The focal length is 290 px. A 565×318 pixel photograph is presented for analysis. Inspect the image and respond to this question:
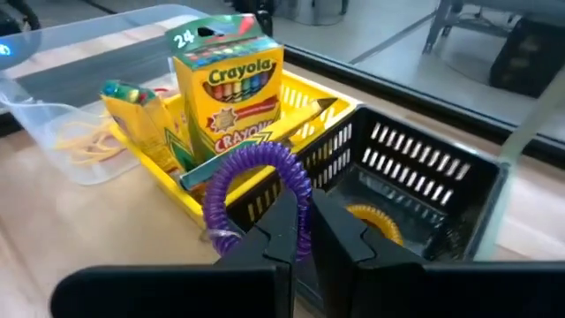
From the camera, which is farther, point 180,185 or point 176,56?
point 176,56

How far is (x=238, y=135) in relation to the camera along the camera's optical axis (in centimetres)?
21.9

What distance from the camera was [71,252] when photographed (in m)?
0.187

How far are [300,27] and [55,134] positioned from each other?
115.14 inches

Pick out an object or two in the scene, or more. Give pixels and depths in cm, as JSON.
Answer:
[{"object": "crayon box", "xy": [231, 88], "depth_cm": 19.5}]

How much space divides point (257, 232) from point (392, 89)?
0.308 metres

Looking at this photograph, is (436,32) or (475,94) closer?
(475,94)

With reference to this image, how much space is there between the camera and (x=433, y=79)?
2124 millimetres

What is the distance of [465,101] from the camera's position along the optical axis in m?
1.901

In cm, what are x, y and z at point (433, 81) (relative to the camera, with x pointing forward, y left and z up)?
(208.9, -111.1, 54.9)

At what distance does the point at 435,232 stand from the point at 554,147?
6.56 inches

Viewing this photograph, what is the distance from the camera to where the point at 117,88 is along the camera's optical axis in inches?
6.32

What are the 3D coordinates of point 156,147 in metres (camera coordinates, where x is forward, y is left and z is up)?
(0.176, 0.077, 0.006)

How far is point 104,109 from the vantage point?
0.301m

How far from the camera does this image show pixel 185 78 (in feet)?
0.589

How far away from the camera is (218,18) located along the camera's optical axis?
8.03 inches

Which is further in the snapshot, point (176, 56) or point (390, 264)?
point (176, 56)

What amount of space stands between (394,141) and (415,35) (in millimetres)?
3043
